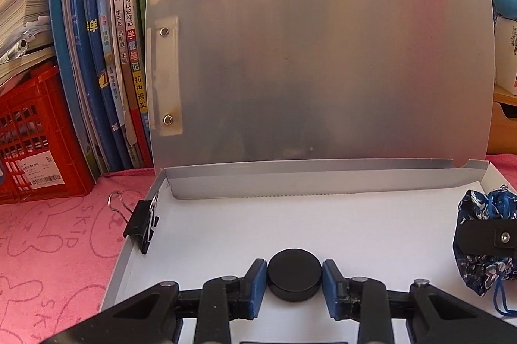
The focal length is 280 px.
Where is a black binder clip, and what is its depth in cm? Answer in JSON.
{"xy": [140, 223], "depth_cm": 15.8}
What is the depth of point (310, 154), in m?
0.230
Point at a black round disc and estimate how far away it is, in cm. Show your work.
Location: (294, 277)
Edge pixels: (294, 248), (294, 302)
Span in the image = 302 − 248 = 54 px
Actual span ≈ 3.3 cm
Distance from the camera = focal length × actual span ÷ span in the image = 280 × 3.3 ÷ 54 = 17.1 cm
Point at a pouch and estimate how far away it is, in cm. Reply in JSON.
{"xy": [488, 206], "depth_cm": 12.5}
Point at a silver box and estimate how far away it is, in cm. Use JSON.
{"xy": [310, 176], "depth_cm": 21.5}
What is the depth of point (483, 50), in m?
0.190
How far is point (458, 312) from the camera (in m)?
0.074
